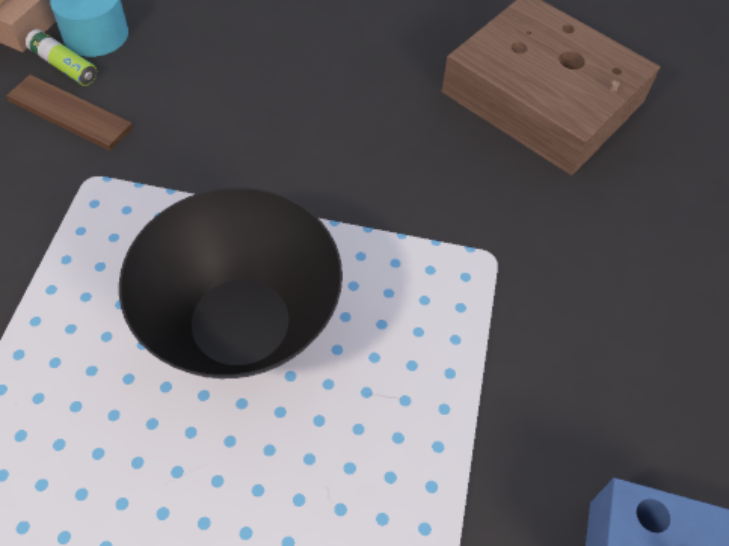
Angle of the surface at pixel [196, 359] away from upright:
33°
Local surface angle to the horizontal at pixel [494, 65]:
0°
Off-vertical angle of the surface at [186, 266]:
33°
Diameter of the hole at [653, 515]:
0.02 m
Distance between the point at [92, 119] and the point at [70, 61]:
0.06 m
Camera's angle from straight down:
32°
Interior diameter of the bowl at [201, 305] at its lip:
0.13 m
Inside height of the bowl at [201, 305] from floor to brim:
0.06 m
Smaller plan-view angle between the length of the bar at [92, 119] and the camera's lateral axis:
29°
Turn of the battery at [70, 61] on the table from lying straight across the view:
38°
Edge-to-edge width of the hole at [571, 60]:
0.02 m
